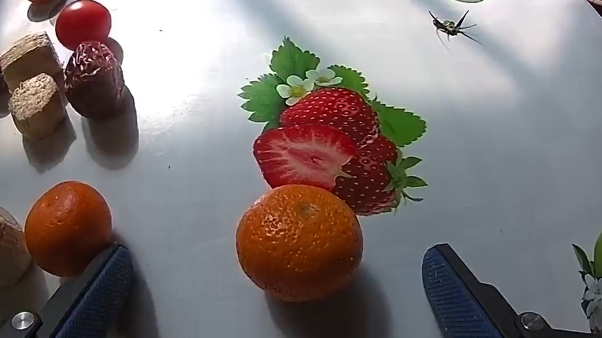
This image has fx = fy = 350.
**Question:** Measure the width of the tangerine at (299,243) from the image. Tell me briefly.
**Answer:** Something like 3.5 cm.

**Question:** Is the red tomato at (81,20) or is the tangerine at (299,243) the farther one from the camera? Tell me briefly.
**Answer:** It would be the red tomato.

